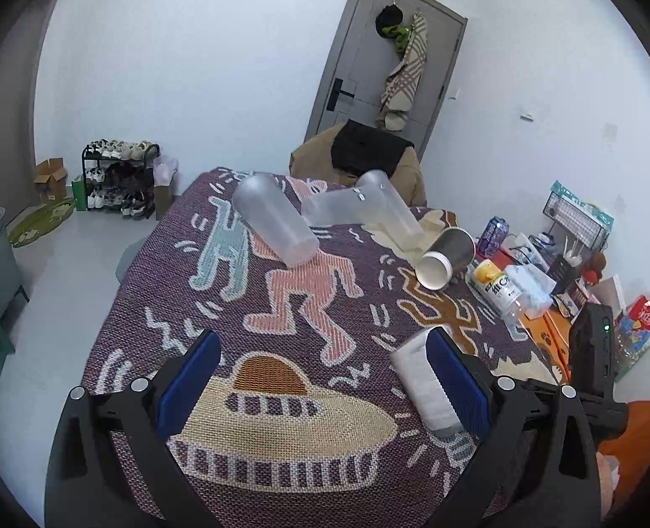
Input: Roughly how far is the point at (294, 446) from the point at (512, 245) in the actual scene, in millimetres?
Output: about 956 mm
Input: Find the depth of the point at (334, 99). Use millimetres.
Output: about 1462 mm
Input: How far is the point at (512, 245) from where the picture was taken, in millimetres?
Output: about 766 mm
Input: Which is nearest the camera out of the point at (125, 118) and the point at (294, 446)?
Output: the point at (294, 446)
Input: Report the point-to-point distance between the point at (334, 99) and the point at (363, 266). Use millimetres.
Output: about 1516 mm
